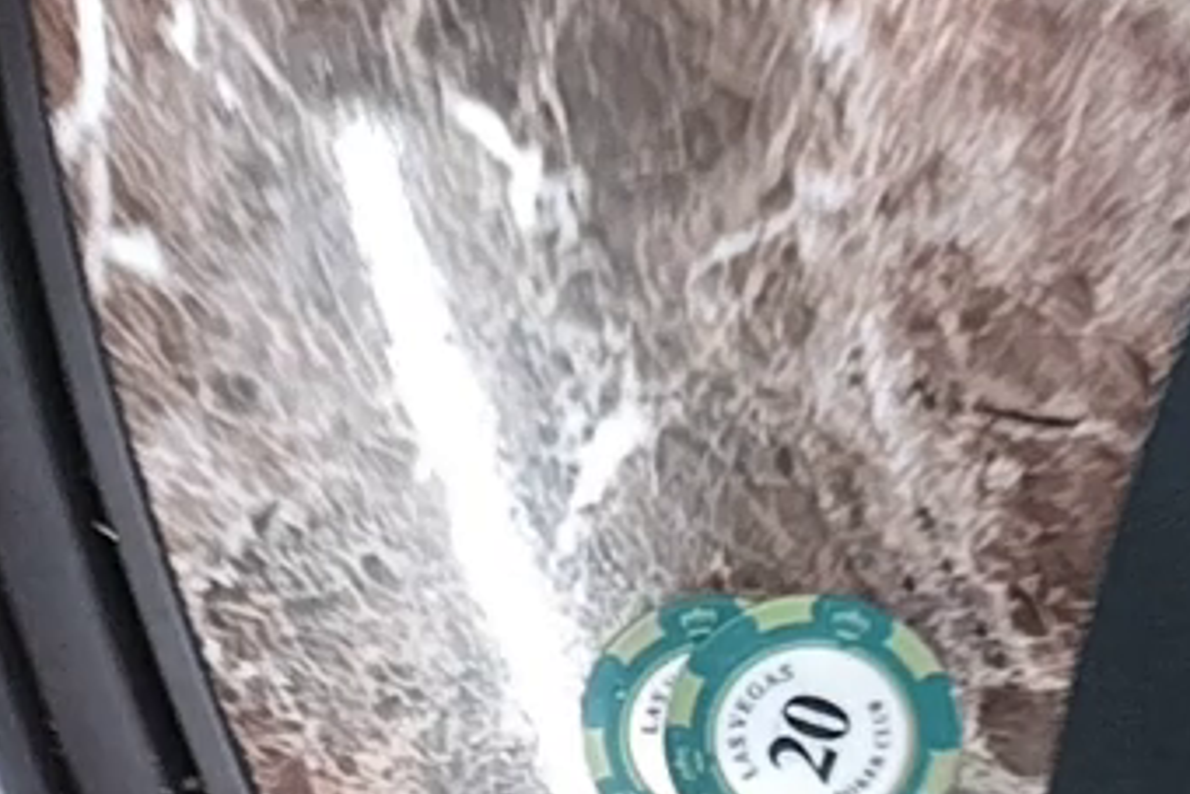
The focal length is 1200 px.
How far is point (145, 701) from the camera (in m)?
0.189
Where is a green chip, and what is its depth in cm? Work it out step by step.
Location: (813, 715)
Edge pixels: (670, 734), (960, 734)
Apparent size = 960 - 670 = 290 px
True size ≈ 3.9 cm
Depth = focal length * true size / apparent size = 1200 * 3.9 / 290 = 16.1 cm
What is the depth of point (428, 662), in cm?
18.5
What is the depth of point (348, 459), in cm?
18.7
